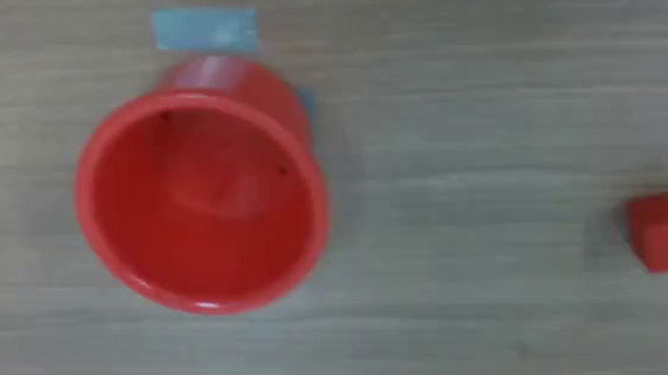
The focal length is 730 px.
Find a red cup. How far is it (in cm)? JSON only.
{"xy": [203, 203], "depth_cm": 34.7}
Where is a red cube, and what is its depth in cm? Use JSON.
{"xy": [648, 212], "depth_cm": 32.7}
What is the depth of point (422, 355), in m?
0.390
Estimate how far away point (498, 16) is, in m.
0.305
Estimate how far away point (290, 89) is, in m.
0.320
